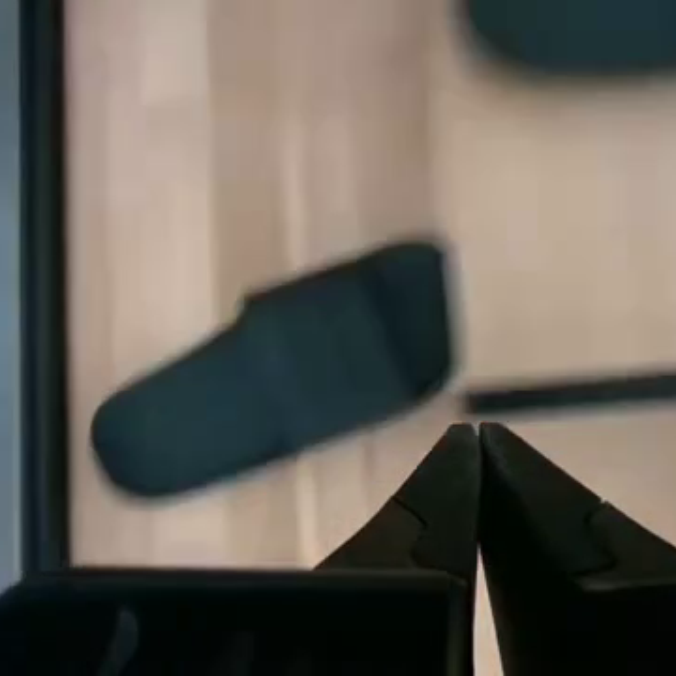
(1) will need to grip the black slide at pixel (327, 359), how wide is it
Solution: Approximately 3.4 inches
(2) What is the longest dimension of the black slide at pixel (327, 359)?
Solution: Approximately 8.7 inches
